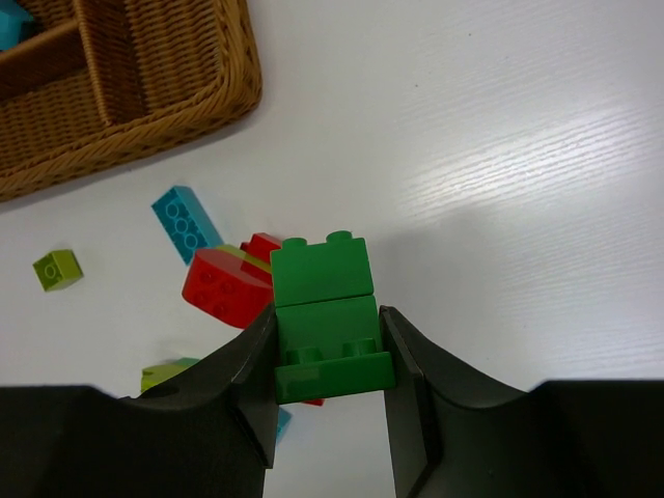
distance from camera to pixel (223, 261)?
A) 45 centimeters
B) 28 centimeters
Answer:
B
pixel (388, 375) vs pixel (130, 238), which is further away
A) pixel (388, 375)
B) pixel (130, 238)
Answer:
B
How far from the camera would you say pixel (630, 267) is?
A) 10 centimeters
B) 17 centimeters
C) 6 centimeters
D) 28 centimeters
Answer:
D
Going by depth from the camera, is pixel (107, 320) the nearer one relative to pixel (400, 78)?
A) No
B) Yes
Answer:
A
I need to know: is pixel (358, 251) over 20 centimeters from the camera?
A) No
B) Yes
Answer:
A
